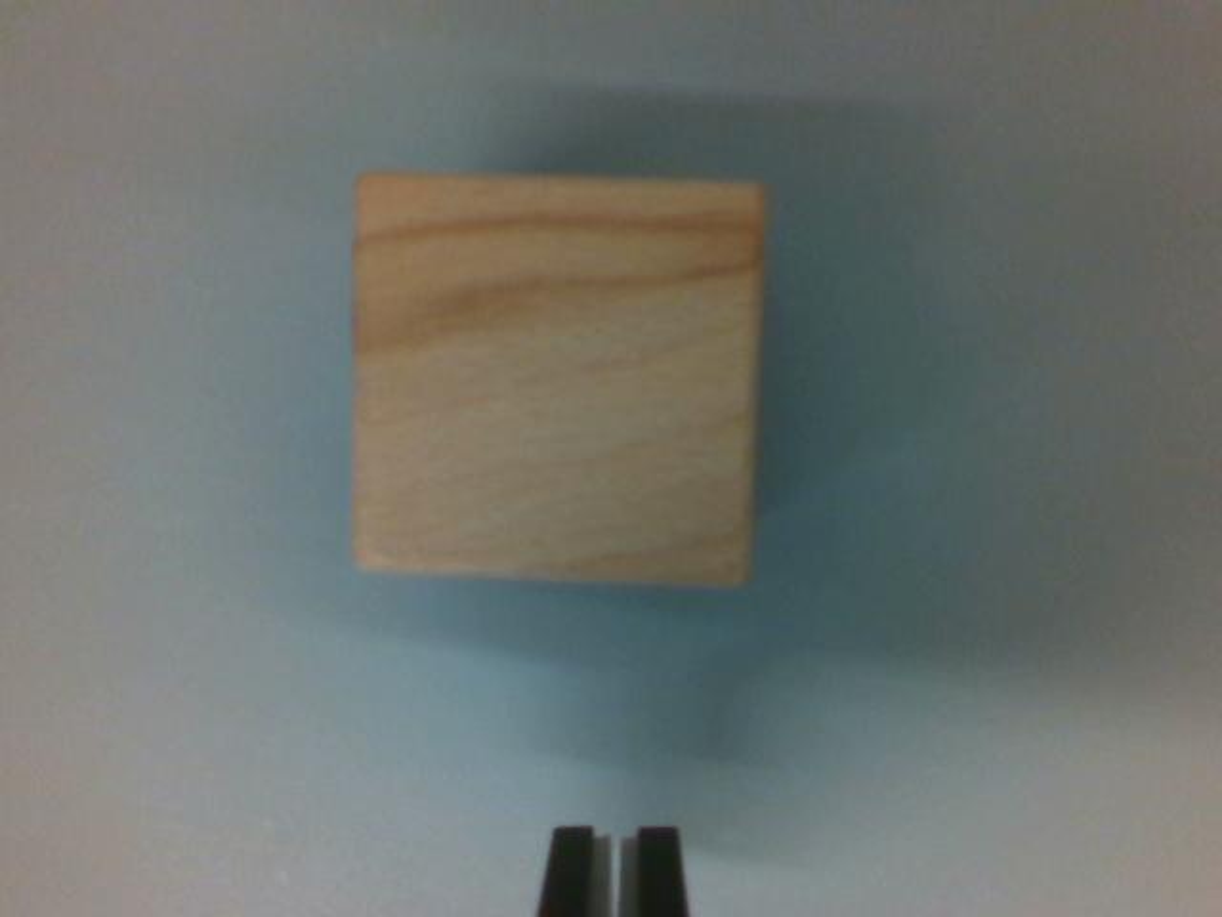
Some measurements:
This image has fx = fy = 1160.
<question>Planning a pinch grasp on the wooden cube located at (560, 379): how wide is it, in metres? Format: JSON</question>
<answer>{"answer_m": 0.044}</answer>
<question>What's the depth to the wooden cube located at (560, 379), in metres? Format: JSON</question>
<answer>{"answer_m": 0.126}</answer>
